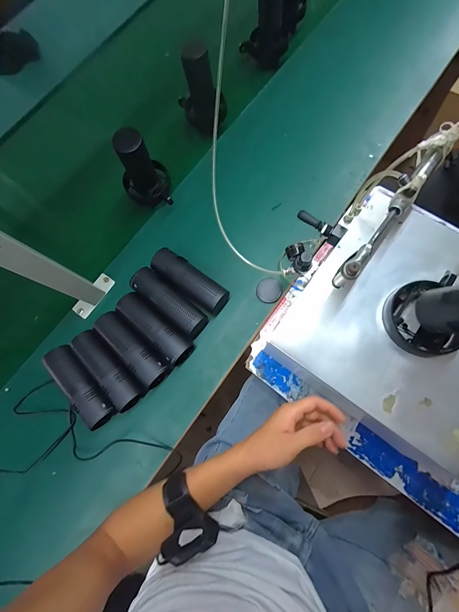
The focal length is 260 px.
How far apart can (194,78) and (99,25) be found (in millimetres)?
839

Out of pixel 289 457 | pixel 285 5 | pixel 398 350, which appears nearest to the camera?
pixel 289 457

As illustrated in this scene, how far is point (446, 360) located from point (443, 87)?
1.42 metres

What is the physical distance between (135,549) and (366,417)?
408mm

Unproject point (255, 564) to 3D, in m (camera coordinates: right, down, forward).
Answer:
(0.032, 0.326, 0.332)

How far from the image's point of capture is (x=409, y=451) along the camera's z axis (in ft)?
1.52

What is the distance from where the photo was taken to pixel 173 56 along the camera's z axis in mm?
566

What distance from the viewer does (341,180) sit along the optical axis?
587mm

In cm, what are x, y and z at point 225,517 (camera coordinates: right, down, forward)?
(-0.6, 30.9, 38.5)

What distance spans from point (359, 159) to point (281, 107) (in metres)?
0.23

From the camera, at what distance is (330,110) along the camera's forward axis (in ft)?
2.07

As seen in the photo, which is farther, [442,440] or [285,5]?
[285,5]

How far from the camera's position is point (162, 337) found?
1.580 ft

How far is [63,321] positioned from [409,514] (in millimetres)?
793

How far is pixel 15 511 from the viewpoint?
0.48 metres

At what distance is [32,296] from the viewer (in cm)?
108.4

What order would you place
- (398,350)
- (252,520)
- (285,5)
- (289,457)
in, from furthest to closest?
(285,5), (252,520), (398,350), (289,457)

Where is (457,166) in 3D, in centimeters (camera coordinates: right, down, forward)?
(55.5, -34.1, 64.1)

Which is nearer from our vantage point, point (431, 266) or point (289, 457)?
point (289, 457)

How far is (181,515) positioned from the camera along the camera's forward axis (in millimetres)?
330

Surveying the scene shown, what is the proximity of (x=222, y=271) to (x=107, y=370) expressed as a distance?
28.8 centimetres

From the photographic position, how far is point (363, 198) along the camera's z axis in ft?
1.39

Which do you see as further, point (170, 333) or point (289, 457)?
point (170, 333)
